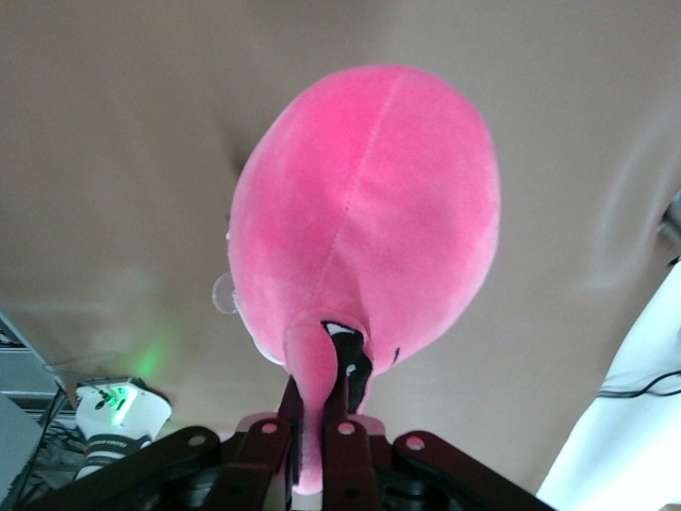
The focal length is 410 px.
Tell me how far into the scene pixel 431,265 sits, measured from the camera. Use centimeters. Tell me briefly.
About 17.6 cm from the camera.
Is pixel 661,434 nearer to the point the photo was taken from than pixel 114,240?
No.
Depth reading at pixel 580,344 in centimeters? Tell me briefly.
It's roughly 75.3 cm from the lens.
